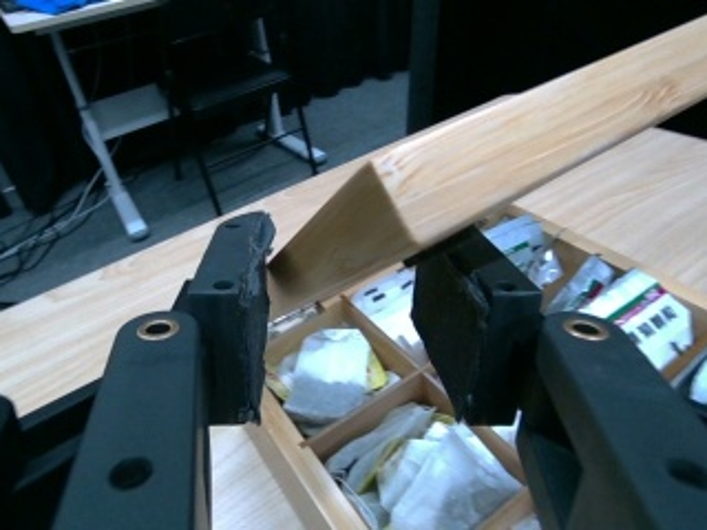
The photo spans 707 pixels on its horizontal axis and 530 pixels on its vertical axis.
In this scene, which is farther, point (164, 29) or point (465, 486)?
point (164, 29)

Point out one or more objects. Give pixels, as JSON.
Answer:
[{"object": "wooden lid", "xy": [502, 142]}]

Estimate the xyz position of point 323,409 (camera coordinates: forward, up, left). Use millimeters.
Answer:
(237, -72, 15)

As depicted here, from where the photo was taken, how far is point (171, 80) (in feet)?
4.860

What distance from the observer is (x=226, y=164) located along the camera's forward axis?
2035mm

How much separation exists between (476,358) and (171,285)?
1.261 ft

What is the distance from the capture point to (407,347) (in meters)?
0.270

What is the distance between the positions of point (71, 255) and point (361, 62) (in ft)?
6.067

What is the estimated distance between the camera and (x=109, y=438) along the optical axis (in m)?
0.052

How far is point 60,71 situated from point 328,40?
1252 millimetres

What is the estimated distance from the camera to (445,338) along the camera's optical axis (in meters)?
0.095

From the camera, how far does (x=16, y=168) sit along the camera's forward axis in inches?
68.23

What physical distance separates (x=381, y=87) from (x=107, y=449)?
2.783 meters

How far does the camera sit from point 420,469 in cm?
20.8

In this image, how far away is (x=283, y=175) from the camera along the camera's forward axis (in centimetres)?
191.8

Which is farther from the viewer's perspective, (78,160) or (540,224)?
(78,160)

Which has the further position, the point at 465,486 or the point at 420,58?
the point at 420,58

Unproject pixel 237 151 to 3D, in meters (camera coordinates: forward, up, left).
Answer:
(2.128, 0.514, 0.527)
